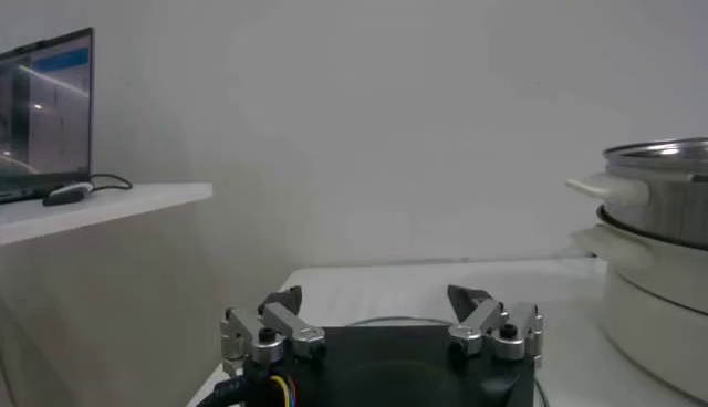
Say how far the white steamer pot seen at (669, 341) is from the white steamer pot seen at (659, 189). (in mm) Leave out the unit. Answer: 138
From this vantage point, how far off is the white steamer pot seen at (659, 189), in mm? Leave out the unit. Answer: 319
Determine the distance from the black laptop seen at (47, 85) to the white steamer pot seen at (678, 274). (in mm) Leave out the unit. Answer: 936
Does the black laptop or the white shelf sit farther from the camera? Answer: black laptop
